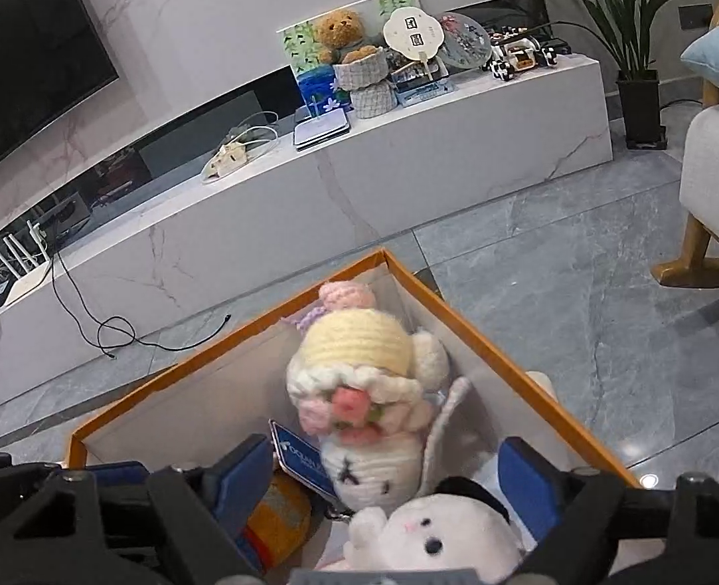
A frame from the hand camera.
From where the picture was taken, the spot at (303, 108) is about 1.4m away.
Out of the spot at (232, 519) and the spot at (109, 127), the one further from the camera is the spot at (109, 127).
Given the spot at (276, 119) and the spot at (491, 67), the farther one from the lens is the spot at (276, 119).
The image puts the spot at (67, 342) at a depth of 1.4m.
